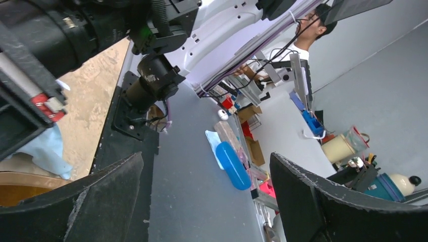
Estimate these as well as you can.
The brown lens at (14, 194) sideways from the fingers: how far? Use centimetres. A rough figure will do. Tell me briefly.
Laterally, the brown lens at (14, 194) lies away from the gripper tips by 23 cm left.
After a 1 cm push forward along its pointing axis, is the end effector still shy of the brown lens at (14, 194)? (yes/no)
Yes
